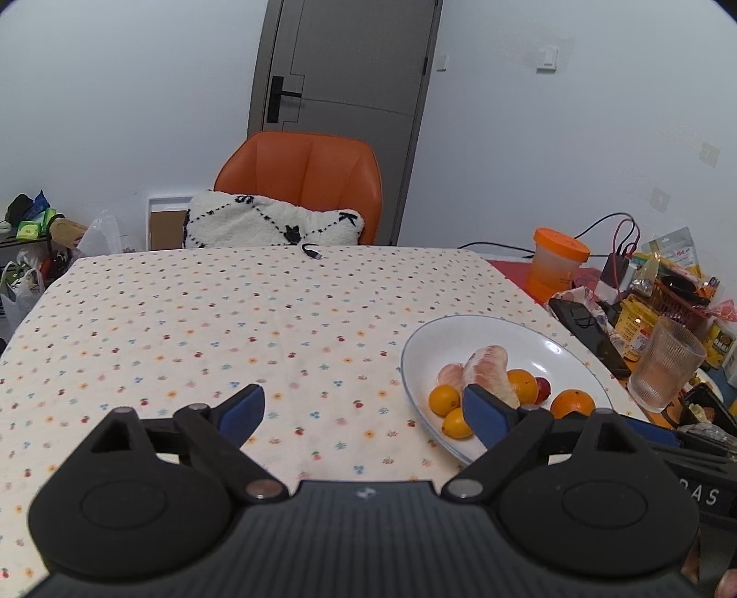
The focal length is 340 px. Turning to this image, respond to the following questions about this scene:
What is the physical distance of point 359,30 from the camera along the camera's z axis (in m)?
1.266

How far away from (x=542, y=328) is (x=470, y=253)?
25.2 cm

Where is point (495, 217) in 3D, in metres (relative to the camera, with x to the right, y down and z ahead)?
(0.498, -0.346, 1.221)

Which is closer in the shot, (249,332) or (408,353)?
(408,353)

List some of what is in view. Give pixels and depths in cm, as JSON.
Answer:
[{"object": "dotted tablecloth", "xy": [207, 322], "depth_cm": 32.9}, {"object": "white plate", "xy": [568, 358], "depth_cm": 31.0}]

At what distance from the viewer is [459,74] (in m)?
1.280

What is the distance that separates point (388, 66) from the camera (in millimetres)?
1420

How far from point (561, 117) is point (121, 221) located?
76.11 inches

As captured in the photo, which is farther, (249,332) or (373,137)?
(373,137)

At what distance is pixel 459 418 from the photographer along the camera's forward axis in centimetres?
23.8

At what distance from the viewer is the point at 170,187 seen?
4.572 feet

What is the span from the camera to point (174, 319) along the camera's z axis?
322 mm

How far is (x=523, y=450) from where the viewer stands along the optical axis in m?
0.073

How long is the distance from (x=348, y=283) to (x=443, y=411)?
0.243 m

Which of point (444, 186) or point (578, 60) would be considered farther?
point (444, 186)

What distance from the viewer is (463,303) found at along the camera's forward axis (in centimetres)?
45.2

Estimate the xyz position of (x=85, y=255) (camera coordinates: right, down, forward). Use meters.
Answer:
(-1.271, -0.233, 1.156)

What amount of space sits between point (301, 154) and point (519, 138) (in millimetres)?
770
